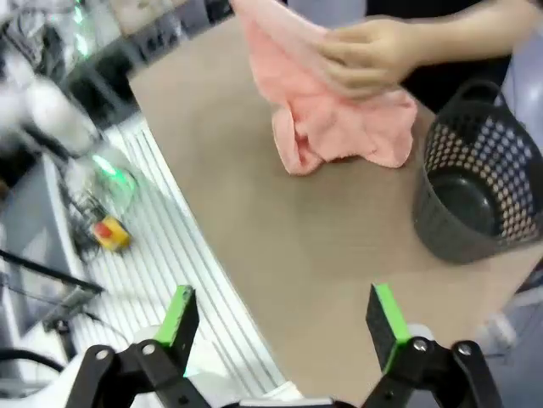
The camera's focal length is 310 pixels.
1. So how far is point [153, 265] from point [342, 347] (cm)?
53.7
2. In this picture, how far from the camera is point [237, 34] (cm)?
90.8
3. Which one is less deep in the scene, point [215, 97] or point [286, 320]?
point [286, 320]
4. Estimate how far point [81, 209] lies from point [47, 296] in the physical scene. Measure in cm.
30.9
5. the depth at point [47, 296] (cm)?
73.5
6. Find the depth of point [342, 347]. Measure in cm.
51.0
7. What is the depth value of point [153, 265] (cm)?
78.9
